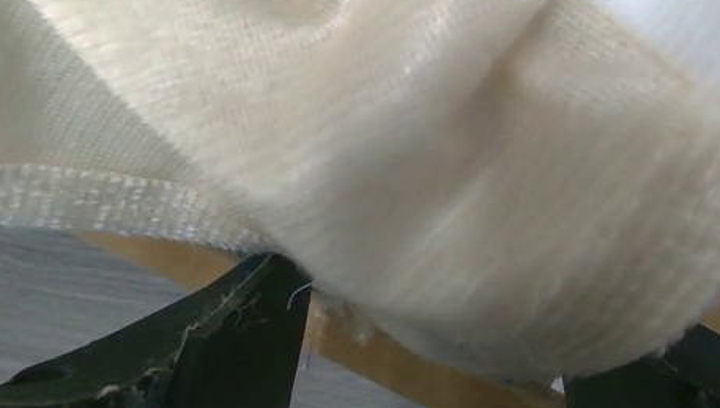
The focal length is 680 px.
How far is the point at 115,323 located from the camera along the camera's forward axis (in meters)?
0.336

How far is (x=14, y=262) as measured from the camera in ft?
1.186

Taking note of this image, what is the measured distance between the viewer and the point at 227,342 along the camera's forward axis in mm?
99

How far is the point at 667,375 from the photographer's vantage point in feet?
0.243

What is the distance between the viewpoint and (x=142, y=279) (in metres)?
0.339

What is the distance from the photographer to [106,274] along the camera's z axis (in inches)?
13.61

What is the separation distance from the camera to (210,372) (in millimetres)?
91

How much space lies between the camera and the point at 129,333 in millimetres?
99
